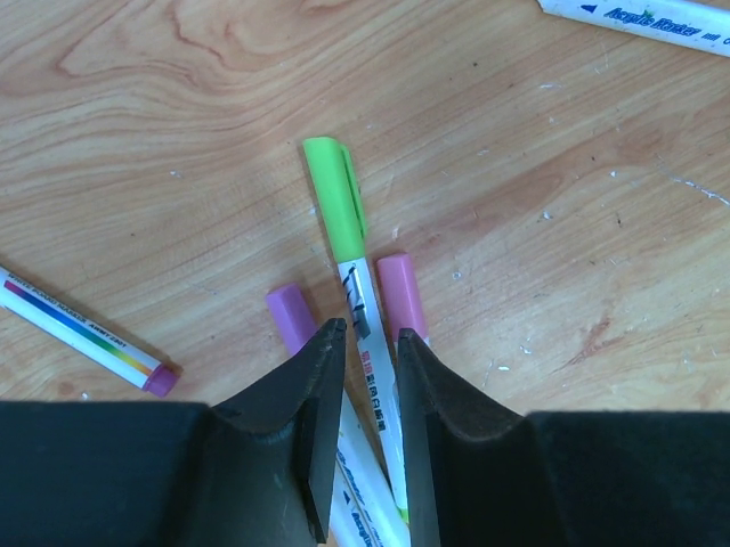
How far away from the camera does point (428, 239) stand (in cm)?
16.1

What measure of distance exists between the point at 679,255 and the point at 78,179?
0.220 metres

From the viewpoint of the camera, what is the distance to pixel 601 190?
163 mm

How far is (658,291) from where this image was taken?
0.555ft

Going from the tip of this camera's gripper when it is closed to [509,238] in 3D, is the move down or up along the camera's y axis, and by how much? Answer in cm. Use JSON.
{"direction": "up", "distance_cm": 3.3}

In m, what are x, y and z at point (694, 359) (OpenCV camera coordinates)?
(0.127, 0.032, 0.173)

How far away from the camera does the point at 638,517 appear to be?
2.9 cm

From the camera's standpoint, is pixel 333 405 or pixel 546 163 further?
pixel 546 163

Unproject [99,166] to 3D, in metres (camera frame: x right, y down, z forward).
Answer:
(-0.093, -0.038, 0.150)

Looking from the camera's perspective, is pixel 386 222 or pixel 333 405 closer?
pixel 333 405

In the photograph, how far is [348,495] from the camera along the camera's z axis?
16.0cm

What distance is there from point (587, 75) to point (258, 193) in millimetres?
125

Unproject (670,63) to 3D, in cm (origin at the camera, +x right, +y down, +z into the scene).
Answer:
(10.8, -7.8, 16.0)

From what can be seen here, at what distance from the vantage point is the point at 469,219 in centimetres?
16.1

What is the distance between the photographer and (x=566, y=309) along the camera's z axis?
0.549 ft

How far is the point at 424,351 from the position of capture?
11.6cm

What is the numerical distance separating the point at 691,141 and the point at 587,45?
53 millimetres

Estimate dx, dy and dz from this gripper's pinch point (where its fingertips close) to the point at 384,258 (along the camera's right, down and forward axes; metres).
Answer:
(0.005, -0.025, 0.005)

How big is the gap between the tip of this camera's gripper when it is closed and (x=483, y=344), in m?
0.046

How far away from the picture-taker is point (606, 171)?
163 mm

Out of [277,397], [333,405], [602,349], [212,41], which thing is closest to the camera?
[277,397]

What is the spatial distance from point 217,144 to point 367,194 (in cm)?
5.4

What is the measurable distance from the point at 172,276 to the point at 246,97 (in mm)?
67

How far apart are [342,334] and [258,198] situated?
2.25 inches

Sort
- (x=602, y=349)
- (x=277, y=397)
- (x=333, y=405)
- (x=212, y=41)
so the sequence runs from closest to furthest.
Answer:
(x=277, y=397) < (x=333, y=405) < (x=212, y=41) < (x=602, y=349)

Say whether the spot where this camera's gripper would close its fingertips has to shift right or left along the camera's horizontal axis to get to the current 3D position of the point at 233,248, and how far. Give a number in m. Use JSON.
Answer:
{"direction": "left", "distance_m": 0.048}
